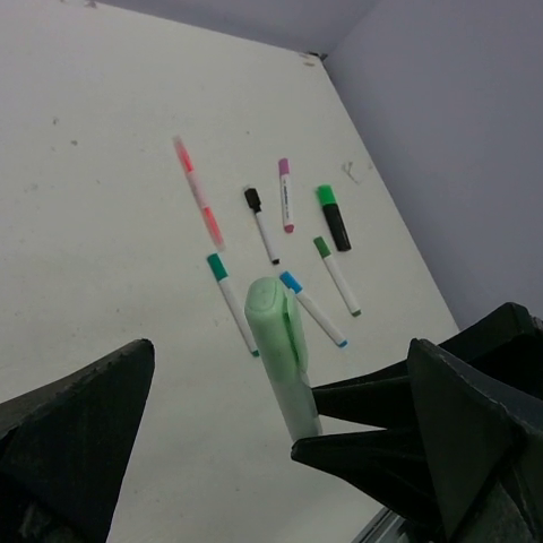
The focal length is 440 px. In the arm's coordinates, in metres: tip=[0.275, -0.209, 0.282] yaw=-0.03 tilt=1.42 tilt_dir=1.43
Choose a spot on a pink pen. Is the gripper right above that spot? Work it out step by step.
Pink pen: pixel (186, 163)
Spot straight below the gripper: (75, 454)
Gap right in the picture ~ 0.039 m
Gap up in the picture ~ 0.328 m
Picture right, in the arm's axes = (cos(yaw), sin(yaw)) = (cos(-0.03), sin(-0.03)) = (1.000, -0.030)
Picture up, in the arm's axes = (-sin(yaw), cos(yaw)) = (0.030, 1.000)
Move = gap right * picture right + gap up * picture up = 0.039 * (1.000, -0.030) + 0.328 * (0.030, 1.000) = (0.049, 0.327) m
Target = tip + move = (0.275, -0.209) + (0.049, 0.327) = (0.324, 0.118) m
Distance to move = sqrt(0.049**2 + 0.327**2) = 0.331 m
Lined up (within 0.02 m)? 0.331 >= 0.02, so no
